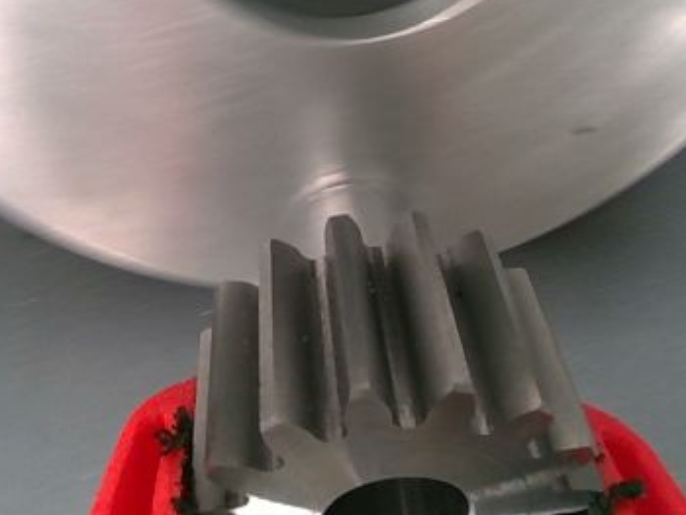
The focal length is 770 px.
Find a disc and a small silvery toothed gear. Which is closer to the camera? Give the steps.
Disc: pixel (187, 6), depth ≈ 9.1 cm
Small silvery toothed gear: pixel (392, 437), depth ≈ 7.0 cm
Depths: 7.0 < 9.1
Closer to the camera: small silvery toothed gear
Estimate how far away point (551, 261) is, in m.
0.134
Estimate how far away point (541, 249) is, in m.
0.132
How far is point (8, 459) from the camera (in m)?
0.150
